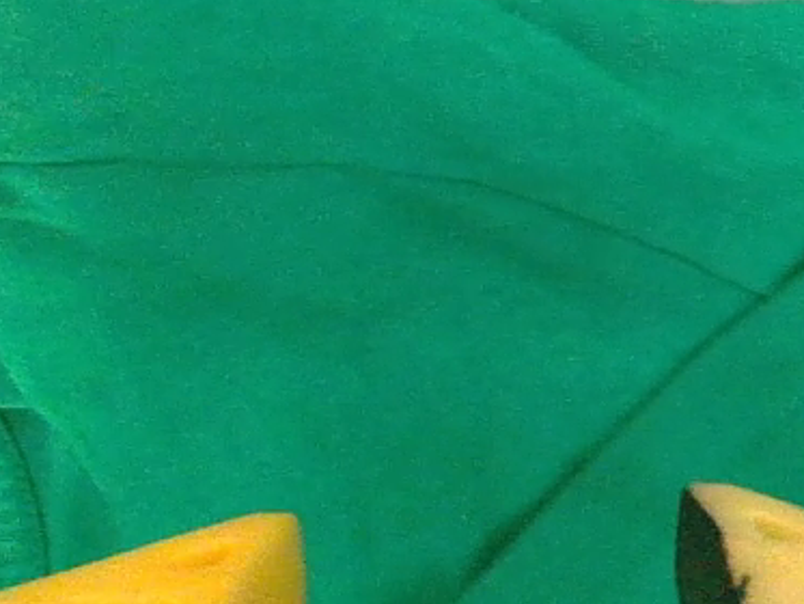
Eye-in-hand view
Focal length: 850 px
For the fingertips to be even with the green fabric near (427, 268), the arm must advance 5.7 centimetres.
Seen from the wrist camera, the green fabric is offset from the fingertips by 1.0 centimetres left.
